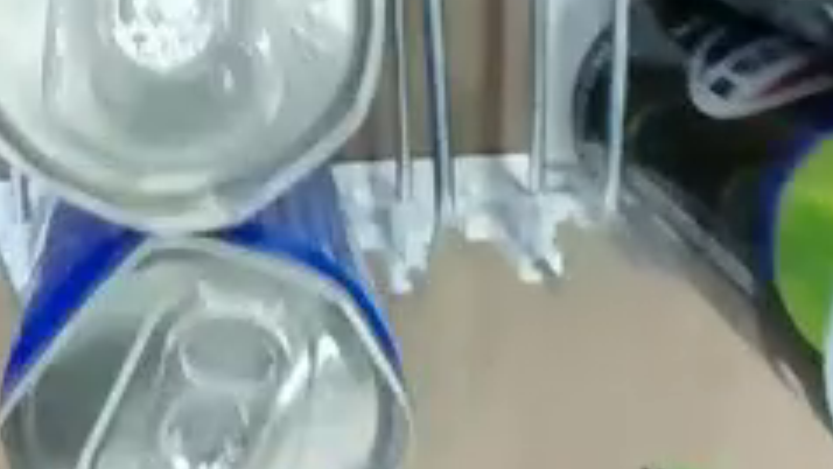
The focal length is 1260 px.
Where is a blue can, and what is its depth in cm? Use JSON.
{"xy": [208, 411], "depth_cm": 15.6}
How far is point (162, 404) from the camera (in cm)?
15.5
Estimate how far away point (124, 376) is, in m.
0.154
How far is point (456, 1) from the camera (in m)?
0.285
